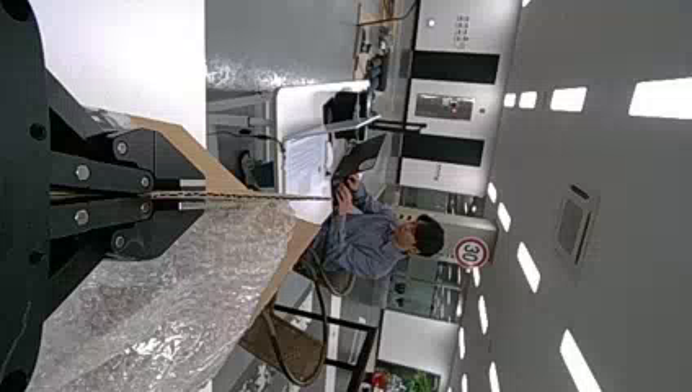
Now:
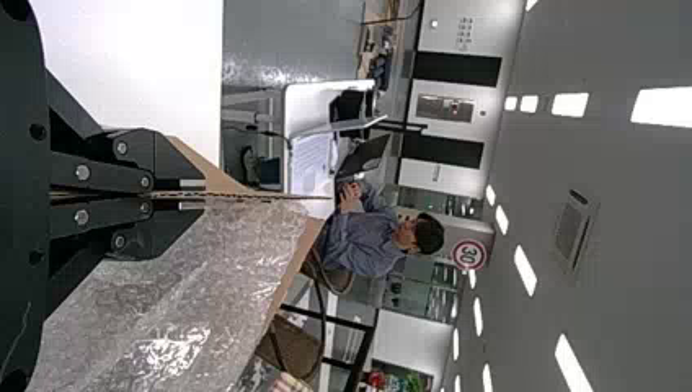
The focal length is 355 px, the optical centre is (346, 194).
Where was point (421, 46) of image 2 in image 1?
[418, 45]
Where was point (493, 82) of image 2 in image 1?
[492, 79]
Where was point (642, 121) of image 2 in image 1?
[640, 114]
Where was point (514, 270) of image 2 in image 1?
[518, 267]
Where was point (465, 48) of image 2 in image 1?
[463, 46]
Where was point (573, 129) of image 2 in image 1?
[572, 125]
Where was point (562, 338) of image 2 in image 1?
[567, 334]
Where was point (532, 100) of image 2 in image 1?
[531, 96]
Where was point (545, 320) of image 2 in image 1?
[551, 317]
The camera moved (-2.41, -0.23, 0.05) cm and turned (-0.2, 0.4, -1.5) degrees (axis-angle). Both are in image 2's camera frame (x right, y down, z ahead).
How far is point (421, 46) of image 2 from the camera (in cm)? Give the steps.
Same point in image 1: (418, 45)
Lens distortion: small
With the camera's turn undone = (418, 45) rotated by (0.2, -0.4, 1.5) degrees = (419, 46)
Shift in x = 419 - 421 = -2 px, too small to triangulate
Estimated depth ~ 912.3 cm
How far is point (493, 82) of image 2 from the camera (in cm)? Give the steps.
Same point in image 1: (492, 79)
Lens distortion: small
With the camera's turn undone = (492, 79) rotated by (0.2, -0.4, 1.5) degrees = (492, 82)
Shift in x = 492 - 493 = -1 px, too small to triangulate
Estimated depth ~ 881.9 cm
